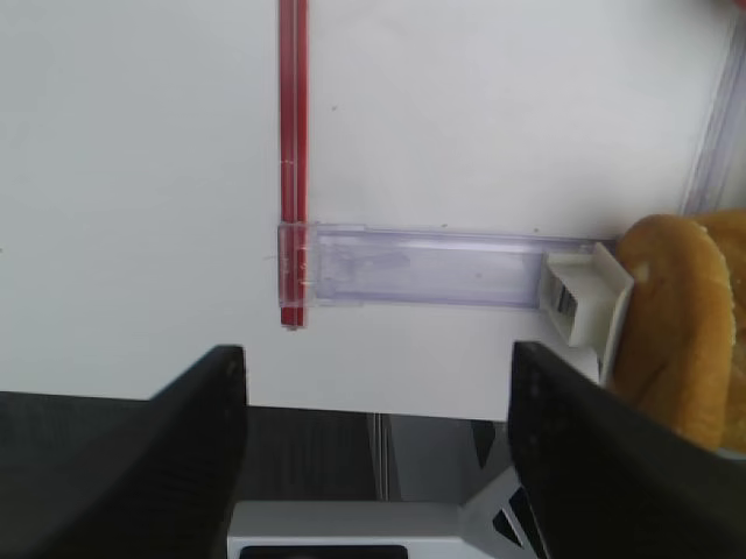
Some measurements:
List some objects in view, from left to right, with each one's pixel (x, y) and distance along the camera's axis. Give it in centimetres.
- clear plastic strip: [346, 264]; 25.1 cm
- bread bun: [673, 365]; 16.9 cm
- clear plastic strip: [712, 168]; 23.0 cm

